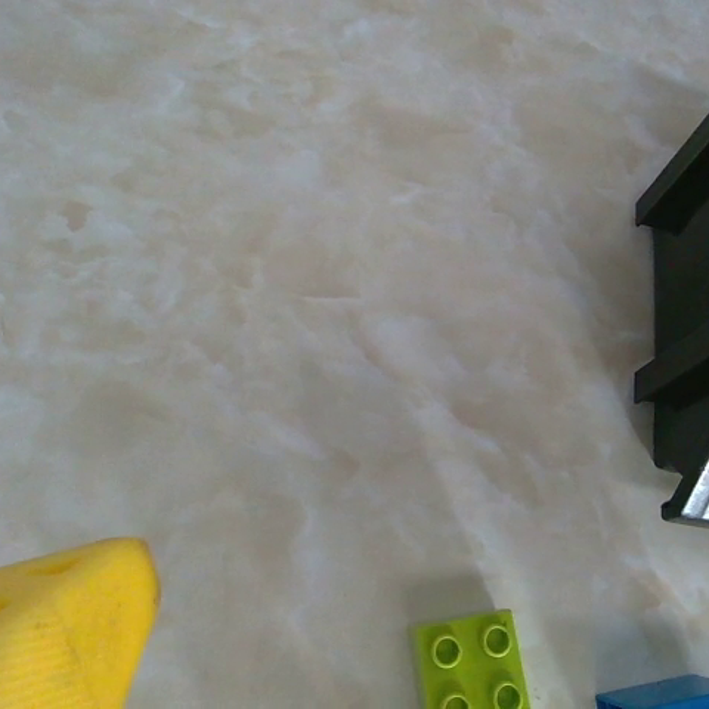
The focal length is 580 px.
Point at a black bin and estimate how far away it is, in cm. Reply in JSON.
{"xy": [702, 281], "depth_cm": 22.3}
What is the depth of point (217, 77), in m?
0.269
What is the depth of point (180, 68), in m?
0.267
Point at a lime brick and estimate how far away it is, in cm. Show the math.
Position in the image: (470, 660)
Opposite edges: (418, 675), (520, 658)
Apparent size = √((520 − 418)² + (675 − 658)²) = 103 px
True size ≈ 3.2 cm
Distance = focal length × true size ÷ apparent size = 580 × 3.2 ÷ 103 = 18.0 cm
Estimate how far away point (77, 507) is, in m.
0.191
